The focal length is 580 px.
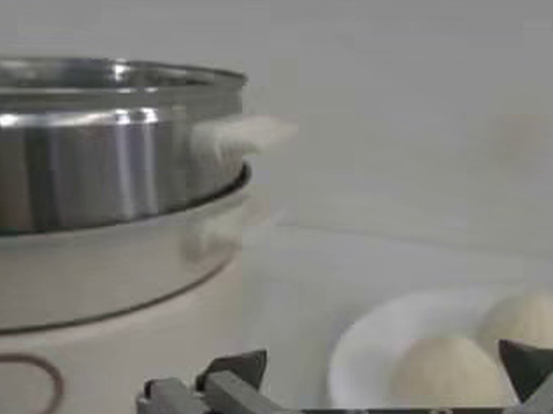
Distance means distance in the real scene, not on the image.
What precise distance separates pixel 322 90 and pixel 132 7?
271mm

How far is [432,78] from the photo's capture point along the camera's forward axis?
66.9 centimetres

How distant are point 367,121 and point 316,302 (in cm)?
25.1

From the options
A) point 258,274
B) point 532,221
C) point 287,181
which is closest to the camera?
point 258,274

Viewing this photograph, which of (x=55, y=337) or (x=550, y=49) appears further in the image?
(x=550, y=49)

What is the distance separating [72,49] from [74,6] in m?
0.056

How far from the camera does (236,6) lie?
73.5 centimetres

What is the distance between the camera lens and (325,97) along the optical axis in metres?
0.717

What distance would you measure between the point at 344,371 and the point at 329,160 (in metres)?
0.379

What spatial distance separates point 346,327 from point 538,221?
0.315 meters

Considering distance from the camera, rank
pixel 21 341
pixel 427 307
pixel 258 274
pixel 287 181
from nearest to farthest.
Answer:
pixel 21 341, pixel 427 307, pixel 258 274, pixel 287 181

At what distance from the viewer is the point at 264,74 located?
2.425 ft

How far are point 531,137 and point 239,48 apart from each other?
374mm

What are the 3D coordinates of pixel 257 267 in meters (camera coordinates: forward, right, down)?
(0.621, -0.018, 0.064)

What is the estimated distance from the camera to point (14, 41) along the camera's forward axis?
2.776ft

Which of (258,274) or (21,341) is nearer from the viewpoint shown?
(21,341)

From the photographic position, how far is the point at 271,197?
0.768 meters

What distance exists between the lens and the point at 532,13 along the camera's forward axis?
616 mm

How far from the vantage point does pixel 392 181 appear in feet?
2.329

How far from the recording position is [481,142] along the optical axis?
26.12 inches

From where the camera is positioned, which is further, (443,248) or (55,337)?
(443,248)

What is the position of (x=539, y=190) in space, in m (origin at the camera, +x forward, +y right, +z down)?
(0.653, 0.313, -0.020)

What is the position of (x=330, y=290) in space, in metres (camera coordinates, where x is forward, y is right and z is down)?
(0.596, 0.058, 0.086)
